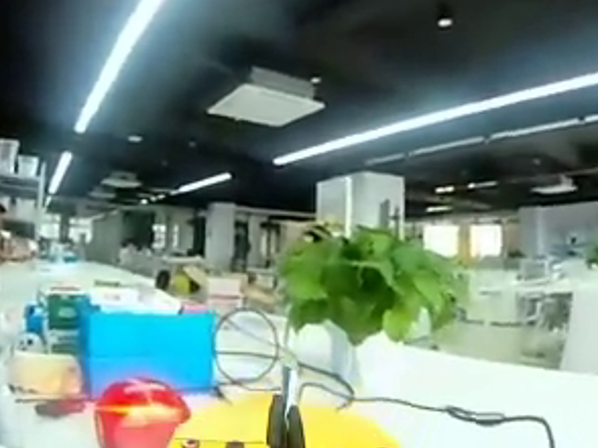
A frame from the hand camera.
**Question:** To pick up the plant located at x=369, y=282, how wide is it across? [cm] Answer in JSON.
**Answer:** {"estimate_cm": 18.7}

